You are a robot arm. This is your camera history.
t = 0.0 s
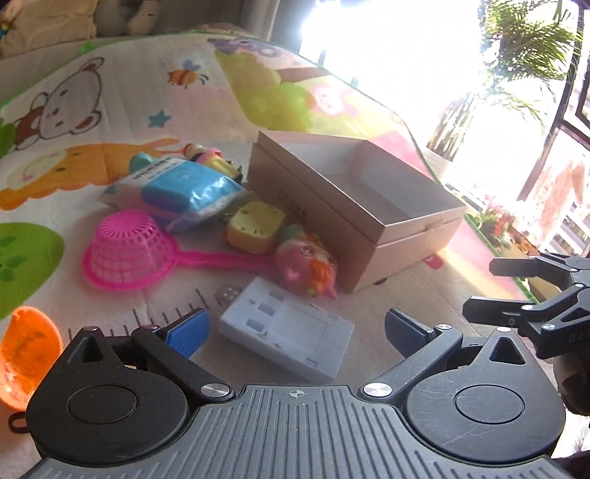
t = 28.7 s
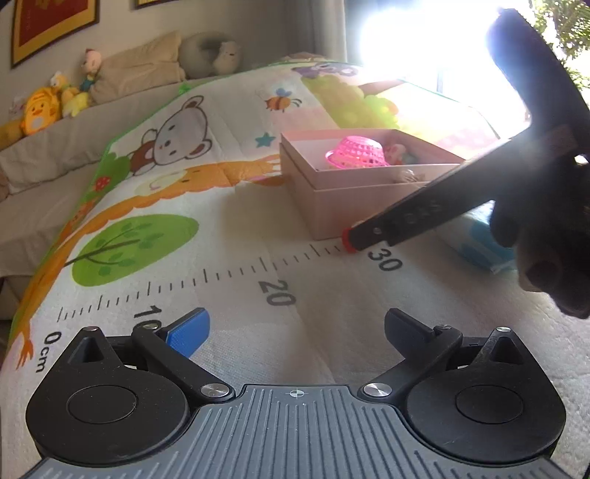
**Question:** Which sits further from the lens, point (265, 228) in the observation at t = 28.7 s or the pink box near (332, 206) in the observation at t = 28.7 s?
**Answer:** Point (265, 228) in the observation at t = 28.7 s.

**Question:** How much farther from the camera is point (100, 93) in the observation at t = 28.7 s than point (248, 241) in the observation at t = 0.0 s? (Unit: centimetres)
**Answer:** 66.9 centimeters.

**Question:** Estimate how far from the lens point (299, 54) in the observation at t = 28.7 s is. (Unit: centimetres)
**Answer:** 81.3 centimeters.

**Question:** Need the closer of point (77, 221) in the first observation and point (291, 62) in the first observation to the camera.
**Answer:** Point (77, 221) in the first observation.

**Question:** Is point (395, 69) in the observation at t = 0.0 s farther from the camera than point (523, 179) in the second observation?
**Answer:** Yep.

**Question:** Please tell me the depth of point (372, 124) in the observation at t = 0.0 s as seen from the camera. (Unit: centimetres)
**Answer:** 52.9 centimeters.

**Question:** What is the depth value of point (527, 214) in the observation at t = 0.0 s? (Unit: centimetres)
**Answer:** 136.1 centimeters.

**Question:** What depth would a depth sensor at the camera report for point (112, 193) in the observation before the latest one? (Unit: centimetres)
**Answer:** 20.6 centimeters.

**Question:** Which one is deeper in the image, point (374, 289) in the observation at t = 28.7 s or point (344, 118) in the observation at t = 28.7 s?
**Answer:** Point (344, 118) in the observation at t = 28.7 s.

